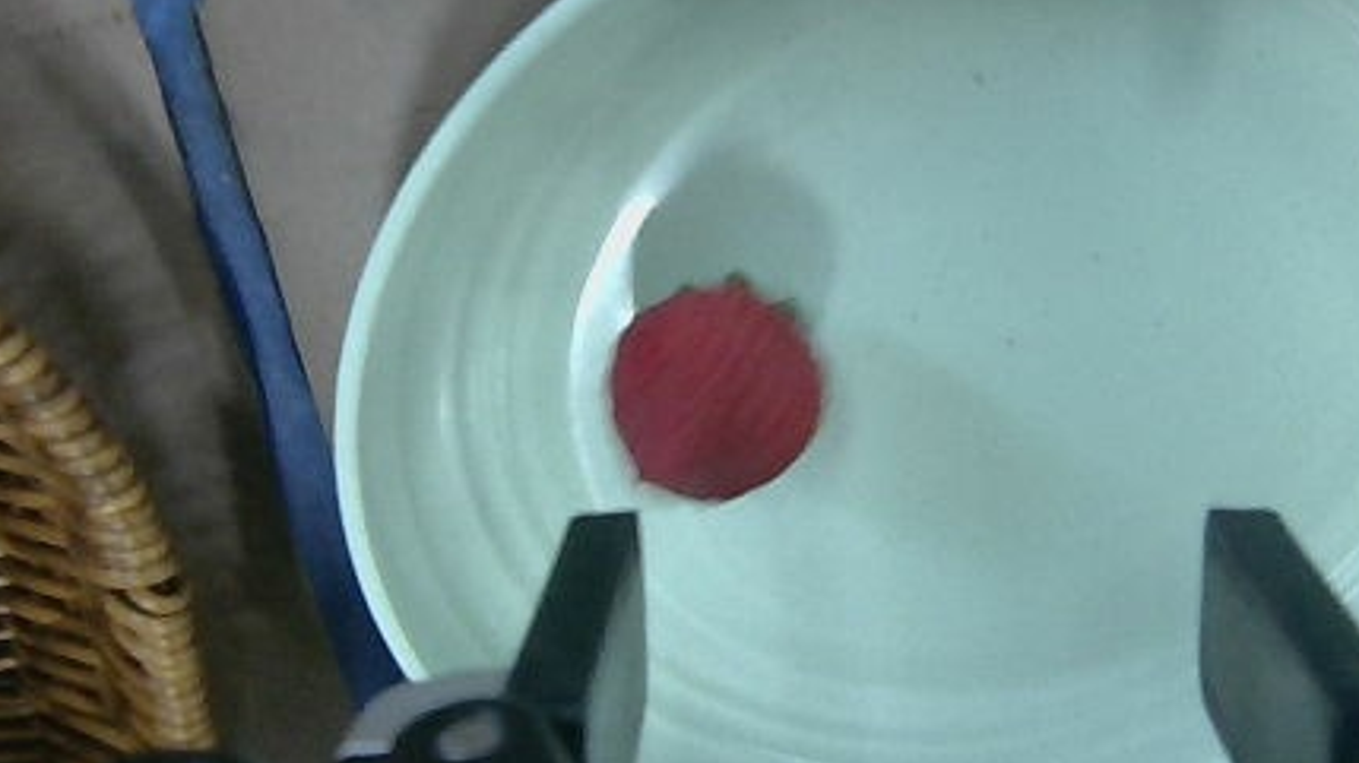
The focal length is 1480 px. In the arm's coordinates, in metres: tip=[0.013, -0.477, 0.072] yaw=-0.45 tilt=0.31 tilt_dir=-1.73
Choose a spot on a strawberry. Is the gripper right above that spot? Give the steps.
Strawberry: at (714, 365)
Going straight down, the gripper lands at: (864, 257)
Gap right in the picture ≈ -0.023 m
Gap up in the picture ≈ -0.014 m
Picture right, in the arm's axes = (cos(yaw), sin(yaw)) = (cos(-0.45), sin(-0.45)) = (0.900, -0.435)
Picture up, in the arm's axes = (-sin(yaw), cos(yaw)) = (0.435, 0.900)
Move = gap right × picture right + gap up × picture up = -0.023 × (0.900, -0.435) + (-0.014) × (0.435, 0.900) = (-0.027, -0.003) m
Target = tip + move = (0.013, -0.477) + (-0.027, -0.003) = (-0.014, -0.480) m
Length of the move = √((-0.027)² + (-0.003)²) = 0.027 m
Lined up (within 0.02 m)? 0.027 ≥ 0.02, so no
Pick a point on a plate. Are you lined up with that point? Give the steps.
Plate: at (1180, 172)
Going straight down, the gripper lands at: (864, 257)
Gap right in the picture ≈ 0.047 m
Gap up in the picture ≈ 0.011 m
Picture right, in the arm's axes = (cos(yaw), sin(yaw)) = (cos(-0.45), sin(-0.45)) = (0.900, -0.435)
Picture up, in the arm's axes = (-sin(yaw), cos(yaw)) = (0.435, 0.900)
Move = gap right × picture right + gap up × picture up = 0.047 × (0.900, -0.435) + 0.011 × (0.435, 0.900) = (0.047, -0.011) m
Target = tip + move = (0.013, -0.477) + (0.047, -0.011) = (0.060, -0.488) m
Length of the move = √(0.047² + (-0.011)²) = 0.048 m
Lined up (within 0.02 m)? 0.048 ≥ 0.02, so no
